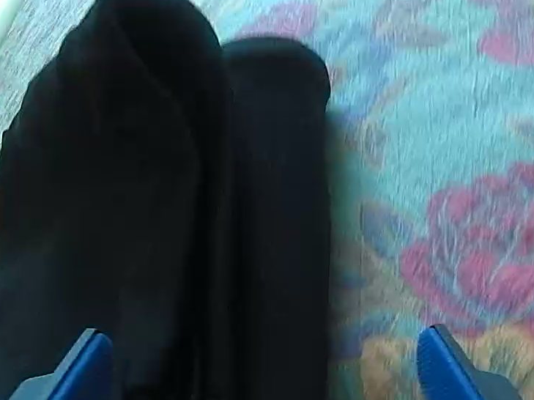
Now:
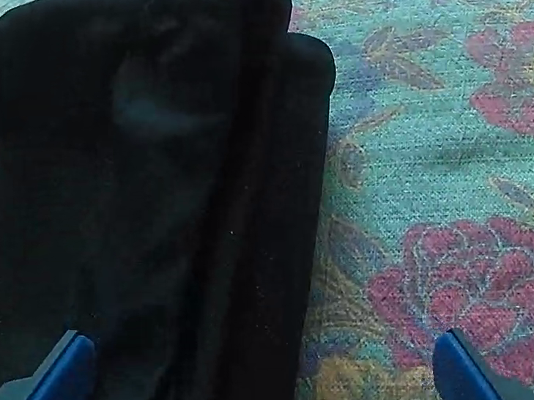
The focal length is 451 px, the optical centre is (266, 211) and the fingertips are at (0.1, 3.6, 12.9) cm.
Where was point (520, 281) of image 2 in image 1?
out of view
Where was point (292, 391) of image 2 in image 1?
[326, 375]
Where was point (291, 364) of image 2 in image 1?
[323, 350]
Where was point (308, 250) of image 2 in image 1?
[322, 238]
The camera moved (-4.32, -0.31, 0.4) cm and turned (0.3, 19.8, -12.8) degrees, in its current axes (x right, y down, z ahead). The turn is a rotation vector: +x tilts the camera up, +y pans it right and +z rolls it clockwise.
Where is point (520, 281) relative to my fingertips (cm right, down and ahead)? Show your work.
Match in image 1: out of view, so can't triangulate
Depth ~ 12.3 cm
Right of the camera ~ 7.9 cm
Down from the camera ~ 2.2 cm
From the fingertips = (right, down, depth) - fingertips = (7.9, 2.2, 12.3) - (0.1, 3.6, 12.9) = (7.8, -1.4, -0.6) cm
Is that point where the fingertips would close? no
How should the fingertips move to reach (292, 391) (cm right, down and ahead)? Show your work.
Match in image 1: (326, 375)
Lens distortion: small
Without the rotation = (326, 375) rotated by (-0.3, -19.8, 12.8) degrees = (130, 374)
Parallax in x = 130 - 292 = -162 px
Pixels from centre = 130 - 266 = -136 px
Depth = (focal length * move right - pixels from centre * move ahead) / parallax = (451 * (-4.32) - (-136) * 0.4) / (-162) = (-1948.32 - (-54.4)) / (-162) = -1893.92 / (-162) = 11.7 cm
Right of the camera ~ 0.7 cm
Down from the camera ~ 5.0 cm
From the fingertips = (right, down, depth) - fingertips = (0.7, 5.0, 11.7) - (0.1, 3.6, 12.9) = (0.6, 1.4, -1.2) cm
Is that point where the fingertips would close? yes
